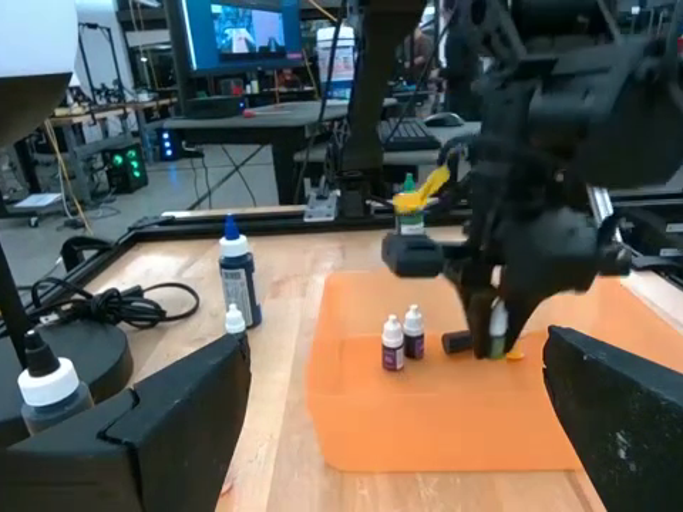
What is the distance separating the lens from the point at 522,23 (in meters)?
0.271

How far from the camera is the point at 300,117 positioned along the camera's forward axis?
1155 mm

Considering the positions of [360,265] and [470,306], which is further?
[360,265]

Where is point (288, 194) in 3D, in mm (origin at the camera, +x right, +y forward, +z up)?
(-132, 1154, 154)

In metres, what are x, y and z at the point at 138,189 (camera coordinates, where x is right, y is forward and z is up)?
(-1.703, 3.902, 0.556)

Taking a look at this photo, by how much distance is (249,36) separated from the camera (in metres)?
1.324

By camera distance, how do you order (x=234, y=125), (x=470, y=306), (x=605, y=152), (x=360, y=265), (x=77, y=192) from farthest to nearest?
(x=77, y=192) → (x=234, y=125) → (x=360, y=265) → (x=470, y=306) → (x=605, y=152)

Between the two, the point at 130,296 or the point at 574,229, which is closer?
the point at 574,229

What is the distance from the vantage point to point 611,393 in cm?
8.0

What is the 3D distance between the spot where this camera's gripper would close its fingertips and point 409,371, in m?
0.295

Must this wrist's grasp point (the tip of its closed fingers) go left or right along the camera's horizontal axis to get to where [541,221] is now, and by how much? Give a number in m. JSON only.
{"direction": "right", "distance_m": 0.110}

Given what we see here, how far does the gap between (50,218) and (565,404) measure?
4.196 m

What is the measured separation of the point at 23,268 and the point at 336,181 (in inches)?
102.93

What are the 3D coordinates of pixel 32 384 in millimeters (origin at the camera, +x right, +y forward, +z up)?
(-164, 244, -68)

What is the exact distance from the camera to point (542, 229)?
0.908 feet

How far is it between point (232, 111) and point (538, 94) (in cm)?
114.6

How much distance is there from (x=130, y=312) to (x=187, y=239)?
28.2cm

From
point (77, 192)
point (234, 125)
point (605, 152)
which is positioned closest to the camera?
point (605, 152)

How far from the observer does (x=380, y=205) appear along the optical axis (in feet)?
2.609

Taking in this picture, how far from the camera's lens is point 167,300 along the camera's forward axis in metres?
0.542

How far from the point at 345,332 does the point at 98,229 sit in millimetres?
3142

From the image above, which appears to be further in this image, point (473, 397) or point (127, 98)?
point (127, 98)

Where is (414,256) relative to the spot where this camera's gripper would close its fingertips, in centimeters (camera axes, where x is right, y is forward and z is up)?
(3.8, 20.4, 2.0)

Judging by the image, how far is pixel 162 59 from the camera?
13.176ft

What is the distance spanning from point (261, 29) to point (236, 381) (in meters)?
1.461

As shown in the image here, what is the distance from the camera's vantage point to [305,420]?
343 millimetres

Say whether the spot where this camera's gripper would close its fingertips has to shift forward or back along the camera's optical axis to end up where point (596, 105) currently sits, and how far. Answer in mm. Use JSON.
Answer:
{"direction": "forward", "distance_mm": 113}
